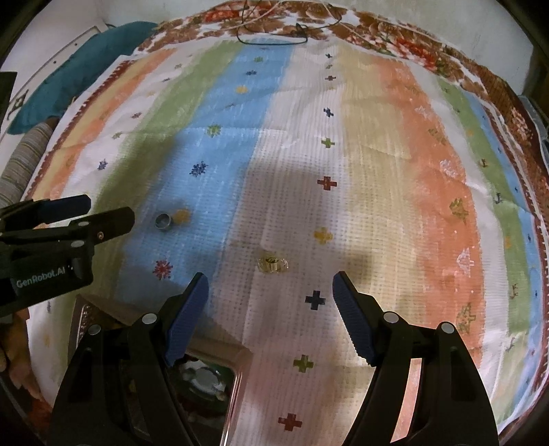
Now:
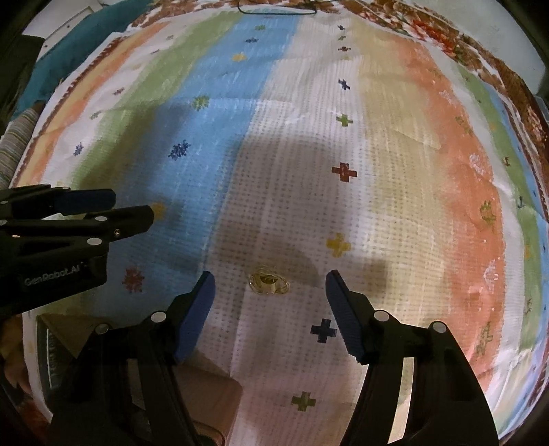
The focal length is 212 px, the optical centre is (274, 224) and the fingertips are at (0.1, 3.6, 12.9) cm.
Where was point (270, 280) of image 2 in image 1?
[272, 261]
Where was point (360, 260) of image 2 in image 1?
[340, 246]
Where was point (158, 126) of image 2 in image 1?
[178, 148]
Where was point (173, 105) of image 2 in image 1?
[190, 131]
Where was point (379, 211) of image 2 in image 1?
[353, 210]
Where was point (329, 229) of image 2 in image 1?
[315, 225]
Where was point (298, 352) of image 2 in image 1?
[295, 318]
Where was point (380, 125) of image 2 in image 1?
[356, 144]
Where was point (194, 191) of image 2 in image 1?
[213, 200]
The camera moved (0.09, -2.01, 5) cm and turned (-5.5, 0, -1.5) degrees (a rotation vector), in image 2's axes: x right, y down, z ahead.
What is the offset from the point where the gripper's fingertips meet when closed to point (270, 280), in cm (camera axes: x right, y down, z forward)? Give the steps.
Match in image 1: (272, 261)
Lens distortion: small
Corrected for the turn = (272, 261) rotated by (5.5, 0, 1.5) degrees = (271, 240)
Parallax in y = 240 - 280 = -40 px
Pixels from centre = 240 - 224 = 16 px
Depth = (focal length * move down - pixels from centre * move ahead) / parallax = (212 * (-2.01) - 16 * 5) / (-40) = (-426.12 - 80) / (-40) = -506.12 / (-40) = 12.7 cm
Right of the camera ≈ -0.2 cm
Down from the camera ≈ 3.5 cm
Offset = (right, down, depth) - fingertips = (-0.2, 3.5, 12.7) - (0.1, 3.6, 12.9) = (-0.3, -0.1, -0.2) cm
Between the fingers? yes
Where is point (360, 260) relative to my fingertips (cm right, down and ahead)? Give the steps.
Match in image 1: (340, 246)
Lens distortion: small
Corrected for the turn = (340, 246) rotated by (5.5, 0, 1.5) degrees = (339, 227)
Parallax in y = 227 - 260 = -33 px
Pixels from centre = 227 - 224 = 3 px
Depth = (focal length * move down - pixels from centre * move ahead) / parallax = (212 * (-2.01) - 3 * 5) / (-33) = (-426.12 - 15) / (-33) = -441.12 / (-33) = 13.4 cm
Right of the camera ≈ 5.9 cm
Down from the camera ≈ 2.5 cm
Offset = (right, down, depth) - fingertips = (5.9, 2.5, 13.4) - (0.1, 3.6, 12.9) = (5.8, -1.1, 0.5) cm
Between the fingers? no
